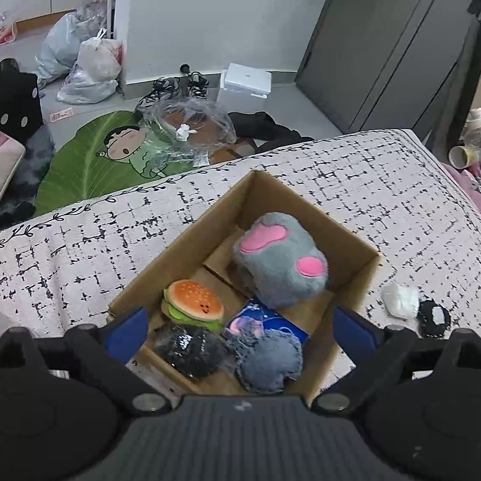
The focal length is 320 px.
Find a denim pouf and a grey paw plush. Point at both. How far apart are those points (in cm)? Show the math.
Denim pouf: at (270, 359), depth ≈ 25.0 cm
Grey paw plush: at (280, 263), depth ≈ 26.5 cm
Difference in the image plane ≈ 8.0 cm
Depth difference = 26.5 − 25.0 = 1.5 cm
Distance = √(difference in the image plane² + depth difference²) = √(8.0² + 1.5²) = 8.1 cm
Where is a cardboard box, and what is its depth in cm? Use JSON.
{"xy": [350, 248], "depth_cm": 29.5}
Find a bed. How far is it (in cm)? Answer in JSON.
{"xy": [33, 257], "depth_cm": 28.3}
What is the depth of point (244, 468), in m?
0.042
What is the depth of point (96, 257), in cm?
30.6
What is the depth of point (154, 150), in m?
1.012
